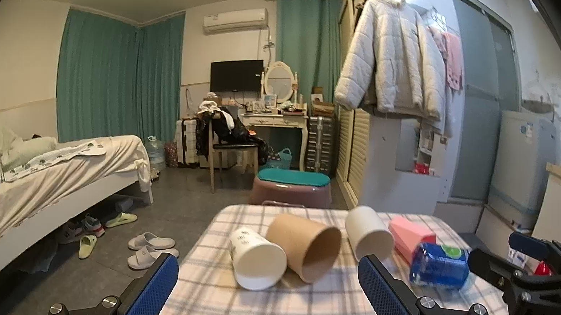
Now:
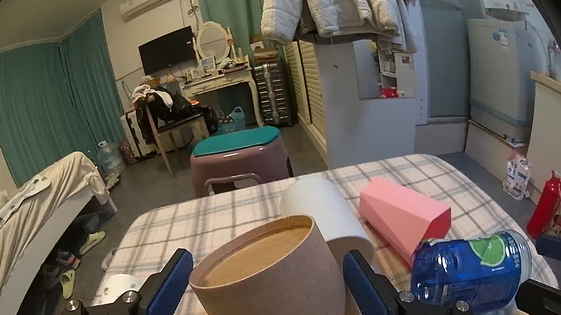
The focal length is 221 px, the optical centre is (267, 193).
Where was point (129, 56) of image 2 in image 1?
[200, 67]
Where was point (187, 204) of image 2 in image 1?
[272, 208]
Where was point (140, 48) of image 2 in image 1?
[212, 64]
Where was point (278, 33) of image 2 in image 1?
[348, 100]
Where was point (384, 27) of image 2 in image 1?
[429, 114]
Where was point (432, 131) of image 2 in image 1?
[450, 210]
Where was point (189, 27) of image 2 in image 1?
[261, 61]
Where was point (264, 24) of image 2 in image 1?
[338, 89]
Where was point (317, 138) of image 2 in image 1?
[350, 195]
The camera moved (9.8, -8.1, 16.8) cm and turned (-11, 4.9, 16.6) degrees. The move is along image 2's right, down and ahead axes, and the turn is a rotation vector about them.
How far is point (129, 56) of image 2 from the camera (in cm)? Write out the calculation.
Same point in image 1: (200, 67)
Lens distortion: too large to triangulate
Depth by eye ≈ 203.9 cm
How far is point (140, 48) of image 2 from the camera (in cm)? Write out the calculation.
Same point in image 1: (212, 64)
Lens distortion: too large to triangulate
Depth by eye ≈ 195.7 cm
